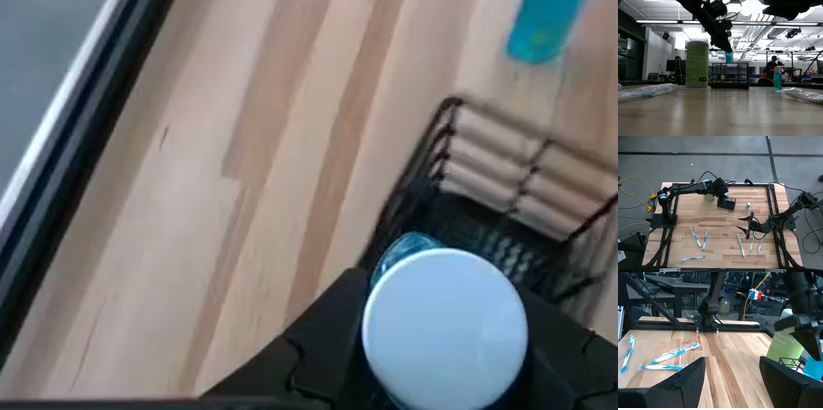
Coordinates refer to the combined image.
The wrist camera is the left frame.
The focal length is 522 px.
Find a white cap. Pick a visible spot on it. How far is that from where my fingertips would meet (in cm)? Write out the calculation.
Where the fingertips would meet: at (427, 302), depth ≈ 11.0 cm
White cap: at (447, 330), depth ≈ 7.2 cm
Forward = object depth − fingertip depth = 7.2 − 11.0 = -3.8 cm
Right of the fingertips ≈ -0.1 cm
Down from the fingertips ≈ -0.3 cm
Distance = √(forward² + right² + down²) = √((-3.8)² + (-0.1)² + (-0.3)²) = 3.8 cm
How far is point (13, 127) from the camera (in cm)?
120.1
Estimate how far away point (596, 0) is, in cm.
31.1
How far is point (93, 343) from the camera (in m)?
0.25
